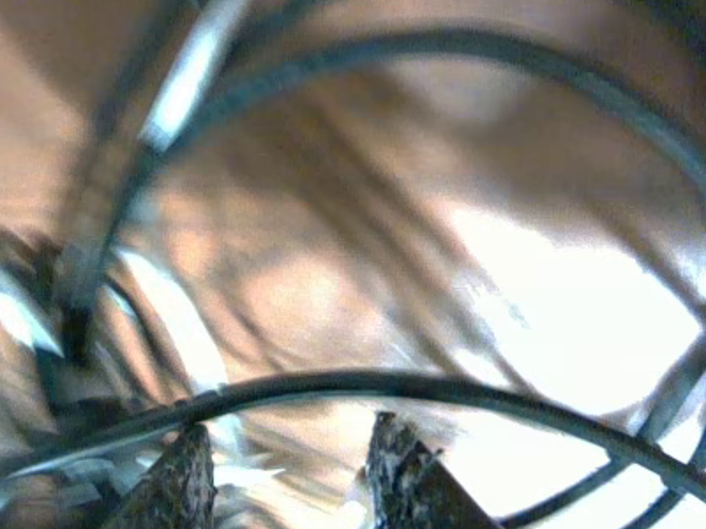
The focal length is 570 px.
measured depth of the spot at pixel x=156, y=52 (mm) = 156
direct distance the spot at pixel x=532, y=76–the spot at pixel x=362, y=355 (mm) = 80
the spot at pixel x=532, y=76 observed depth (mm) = 109
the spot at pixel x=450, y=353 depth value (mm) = 140
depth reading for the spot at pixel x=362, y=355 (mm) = 155
